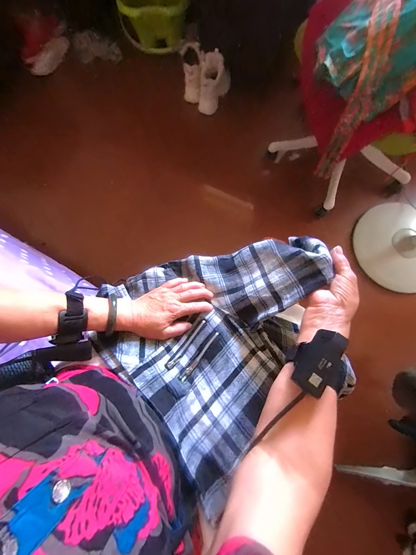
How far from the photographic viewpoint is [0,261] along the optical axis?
51.0cm

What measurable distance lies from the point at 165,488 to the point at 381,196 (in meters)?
1.311

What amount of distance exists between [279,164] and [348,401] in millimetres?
1154

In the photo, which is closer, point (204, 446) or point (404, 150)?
point (204, 446)

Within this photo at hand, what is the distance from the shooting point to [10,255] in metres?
0.533

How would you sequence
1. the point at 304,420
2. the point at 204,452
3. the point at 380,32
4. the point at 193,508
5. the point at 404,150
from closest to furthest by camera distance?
1. the point at 304,420
2. the point at 193,508
3. the point at 204,452
4. the point at 380,32
5. the point at 404,150

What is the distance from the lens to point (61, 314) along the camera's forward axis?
1.023 feet

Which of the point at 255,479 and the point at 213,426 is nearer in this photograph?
the point at 255,479

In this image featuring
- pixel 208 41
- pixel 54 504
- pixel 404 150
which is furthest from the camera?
pixel 208 41

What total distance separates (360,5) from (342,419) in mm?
1430

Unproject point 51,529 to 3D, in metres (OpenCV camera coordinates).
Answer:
(-0.098, 0.158, 0.145)

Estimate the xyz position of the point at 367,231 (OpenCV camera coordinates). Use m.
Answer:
(0.694, -0.201, 1.006)

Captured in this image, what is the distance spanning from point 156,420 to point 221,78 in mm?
1381

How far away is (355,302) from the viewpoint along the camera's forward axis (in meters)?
0.322

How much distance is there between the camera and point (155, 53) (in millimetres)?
1140

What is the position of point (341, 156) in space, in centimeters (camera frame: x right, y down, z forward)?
(42.0, -38.0, 72.8)

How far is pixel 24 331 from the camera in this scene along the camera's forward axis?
285mm

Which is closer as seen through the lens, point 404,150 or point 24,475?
point 24,475

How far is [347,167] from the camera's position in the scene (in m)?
1.028

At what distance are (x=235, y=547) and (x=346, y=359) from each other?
0.343 metres

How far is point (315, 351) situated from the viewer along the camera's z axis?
0.258 metres

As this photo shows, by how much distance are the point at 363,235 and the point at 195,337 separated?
958 millimetres

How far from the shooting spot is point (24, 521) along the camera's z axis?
13.8 cm
